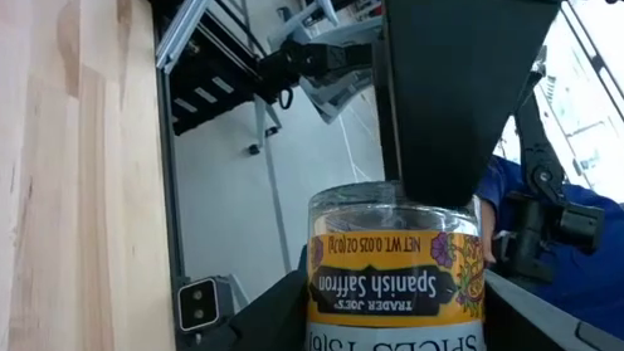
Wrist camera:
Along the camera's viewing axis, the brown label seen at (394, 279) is 0.08 metres out.
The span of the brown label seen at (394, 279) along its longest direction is 0.04 metres.
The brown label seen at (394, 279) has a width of 0.02 metres.
